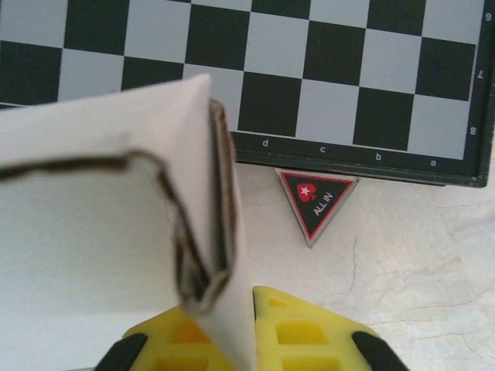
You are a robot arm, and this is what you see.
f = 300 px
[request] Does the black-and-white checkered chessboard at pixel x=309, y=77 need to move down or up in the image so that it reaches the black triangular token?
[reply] Down.
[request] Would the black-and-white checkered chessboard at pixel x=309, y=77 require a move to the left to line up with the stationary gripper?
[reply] Yes.
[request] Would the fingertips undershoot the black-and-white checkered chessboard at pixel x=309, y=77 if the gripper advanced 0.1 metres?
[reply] Yes.
